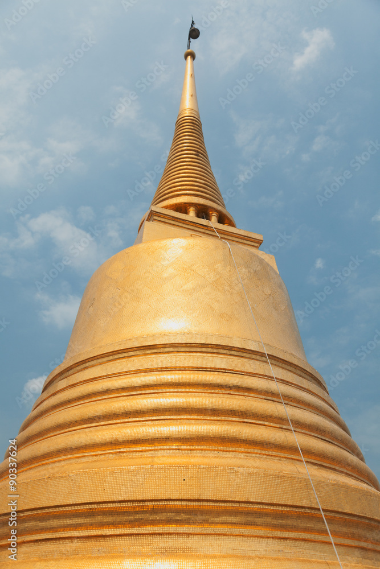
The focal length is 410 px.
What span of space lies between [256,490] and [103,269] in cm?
479

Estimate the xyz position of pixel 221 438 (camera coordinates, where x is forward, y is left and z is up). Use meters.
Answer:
(4.39, -0.33, -1.64)

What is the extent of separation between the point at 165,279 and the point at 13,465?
10.7 ft

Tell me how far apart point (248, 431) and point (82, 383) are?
7.73 feet

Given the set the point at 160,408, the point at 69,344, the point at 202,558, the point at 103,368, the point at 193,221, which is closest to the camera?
the point at 202,558

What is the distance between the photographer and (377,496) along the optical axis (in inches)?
178

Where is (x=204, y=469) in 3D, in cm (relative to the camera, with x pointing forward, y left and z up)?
(389, -14, -174)

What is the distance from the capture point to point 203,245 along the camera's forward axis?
7.04 m

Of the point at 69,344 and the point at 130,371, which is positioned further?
the point at 69,344

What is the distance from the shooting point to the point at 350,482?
4586 millimetres

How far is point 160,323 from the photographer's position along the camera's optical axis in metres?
5.91

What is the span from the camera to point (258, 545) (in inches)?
145

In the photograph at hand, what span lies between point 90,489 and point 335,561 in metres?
2.38

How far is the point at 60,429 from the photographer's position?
5.02 m

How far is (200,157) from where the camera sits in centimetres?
1155

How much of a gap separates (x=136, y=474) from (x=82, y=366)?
7.89 feet

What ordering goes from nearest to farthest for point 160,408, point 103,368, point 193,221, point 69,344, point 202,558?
point 202,558
point 160,408
point 103,368
point 69,344
point 193,221

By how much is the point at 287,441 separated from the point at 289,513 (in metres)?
0.82

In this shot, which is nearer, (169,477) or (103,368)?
(169,477)

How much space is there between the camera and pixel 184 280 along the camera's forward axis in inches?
256

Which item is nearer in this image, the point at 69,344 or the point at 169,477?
the point at 169,477

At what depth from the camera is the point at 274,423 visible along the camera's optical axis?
15.9 ft

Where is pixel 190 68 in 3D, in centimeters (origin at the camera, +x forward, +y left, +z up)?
(1653, 0, 864)
